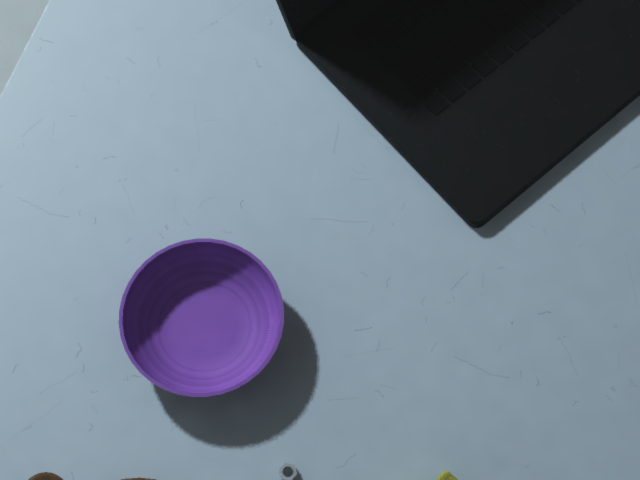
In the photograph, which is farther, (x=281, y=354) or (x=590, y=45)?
(x=590, y=45)

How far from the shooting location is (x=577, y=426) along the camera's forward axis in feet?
3.452

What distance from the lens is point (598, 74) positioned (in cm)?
114.6

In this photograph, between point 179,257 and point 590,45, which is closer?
point 179,257

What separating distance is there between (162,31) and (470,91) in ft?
0.913

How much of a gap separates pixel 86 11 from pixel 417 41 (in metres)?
0.297

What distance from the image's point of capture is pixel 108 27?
1.174 meters

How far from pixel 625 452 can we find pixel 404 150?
0.308 metres

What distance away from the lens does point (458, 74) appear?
114.4cm

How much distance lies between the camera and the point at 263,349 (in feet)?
3.465

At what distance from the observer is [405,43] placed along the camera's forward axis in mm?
1155

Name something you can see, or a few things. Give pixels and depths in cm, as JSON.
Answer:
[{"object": "bowl", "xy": [201, 317], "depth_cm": 107.8}]

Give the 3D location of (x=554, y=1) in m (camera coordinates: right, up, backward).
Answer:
(0.208, 0.212, -1.170)

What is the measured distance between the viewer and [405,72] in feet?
3.756

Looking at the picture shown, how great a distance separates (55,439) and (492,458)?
347 millimetres

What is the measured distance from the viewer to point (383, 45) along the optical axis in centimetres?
115.4

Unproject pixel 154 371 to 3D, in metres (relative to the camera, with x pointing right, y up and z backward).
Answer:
(-0.132, -0.105, -1.047)
